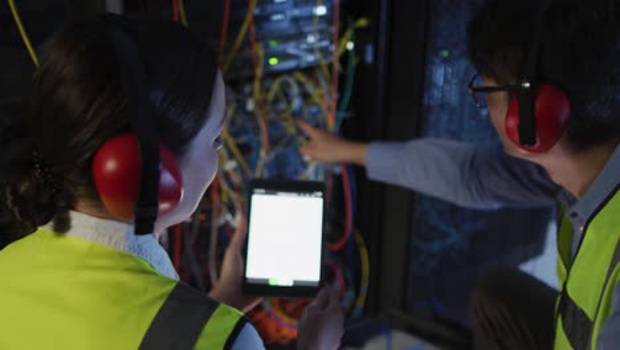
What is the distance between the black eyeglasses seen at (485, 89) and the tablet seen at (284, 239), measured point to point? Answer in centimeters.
38.3 cm
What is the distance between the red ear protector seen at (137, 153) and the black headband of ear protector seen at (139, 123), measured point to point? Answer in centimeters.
3.1 cm
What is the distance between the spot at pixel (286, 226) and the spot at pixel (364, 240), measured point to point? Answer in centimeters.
45.9 cm
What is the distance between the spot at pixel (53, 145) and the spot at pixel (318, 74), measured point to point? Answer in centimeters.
76.6 cm
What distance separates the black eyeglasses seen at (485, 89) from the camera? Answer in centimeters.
118.0 cm
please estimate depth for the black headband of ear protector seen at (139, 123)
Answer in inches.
35.3 in
